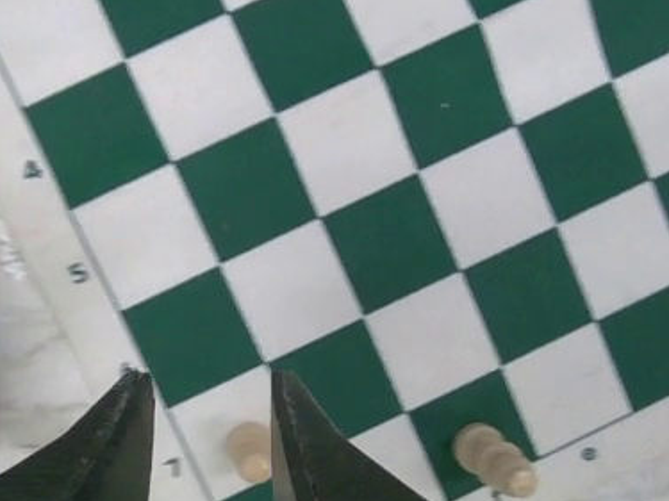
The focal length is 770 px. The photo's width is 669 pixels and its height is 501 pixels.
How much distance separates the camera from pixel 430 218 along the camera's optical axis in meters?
0.269

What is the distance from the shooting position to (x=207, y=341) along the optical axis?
0.844 feet

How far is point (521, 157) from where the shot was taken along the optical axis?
27.3 cm

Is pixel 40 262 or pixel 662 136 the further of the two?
pixel 662 136

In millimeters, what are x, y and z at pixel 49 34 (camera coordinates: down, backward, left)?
(-70, -244, 92)

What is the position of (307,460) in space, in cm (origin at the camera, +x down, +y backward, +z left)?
(2.7, -9.7, 0.4)

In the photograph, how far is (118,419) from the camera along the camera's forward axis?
0.360ft

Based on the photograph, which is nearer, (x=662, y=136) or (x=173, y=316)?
(x=173, y=316)

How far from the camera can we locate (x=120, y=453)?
99 mm

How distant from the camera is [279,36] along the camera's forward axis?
25.7 cm

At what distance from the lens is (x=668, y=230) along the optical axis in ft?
0.933

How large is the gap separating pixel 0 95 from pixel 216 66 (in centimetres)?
7.1

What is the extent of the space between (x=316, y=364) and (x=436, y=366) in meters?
0.042

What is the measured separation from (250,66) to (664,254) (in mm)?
158

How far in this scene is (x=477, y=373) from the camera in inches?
10.81

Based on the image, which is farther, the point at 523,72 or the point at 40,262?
the point at 523,72

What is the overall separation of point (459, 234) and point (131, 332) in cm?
11.6

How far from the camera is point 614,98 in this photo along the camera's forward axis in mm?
278

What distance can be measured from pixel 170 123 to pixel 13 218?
60mm

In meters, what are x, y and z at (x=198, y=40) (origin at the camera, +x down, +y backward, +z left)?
(-0.068, -0.252, 0.045)

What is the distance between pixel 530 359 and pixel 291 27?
14.0cm
